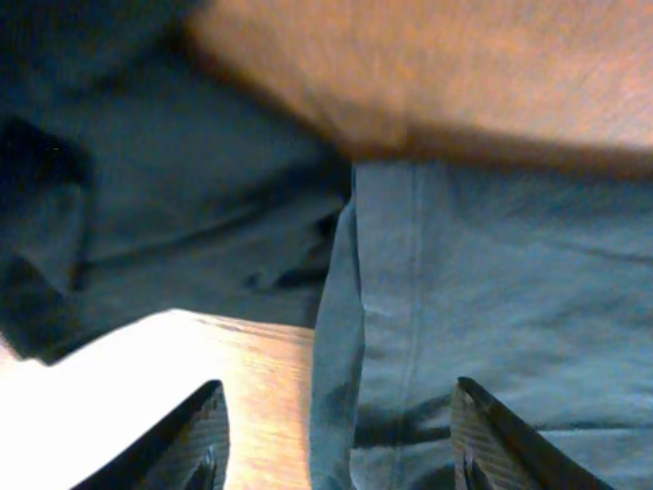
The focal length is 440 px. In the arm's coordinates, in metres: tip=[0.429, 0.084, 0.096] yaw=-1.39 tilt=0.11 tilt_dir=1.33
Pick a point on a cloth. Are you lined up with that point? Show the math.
Cloth: pixel (573, 290)
Where the gripper would land: (362, 245)
Gap right in the image ≈ 0.089 m
Gap up in the image ≈ -0.022 m
Image right, in the arm's axes = (cos(yaw), sin(yaw)) = (cos(-1.39), sin(-1.39)) = (0.180, -0.984)
Image up, in the arm's axes = (-sin(yaw), cos(yaw)) = (0.984, 0.180)
Move = gap right × image right + gap up × image up = 0.089 × (0.180, -0.984) + (-0.022) × (0.984, 0.180) = (-0.006, -0.092) m
New position = tip + move = (0.429, 0.084) + (-0.006, -0.092) = (0.423, -0.008) m
Length of the move = √((-0.006)² + (-0.092)²) = 0.092 m
Lined up (within 0.02 m)? 0.092 ≥ 0.02, so no
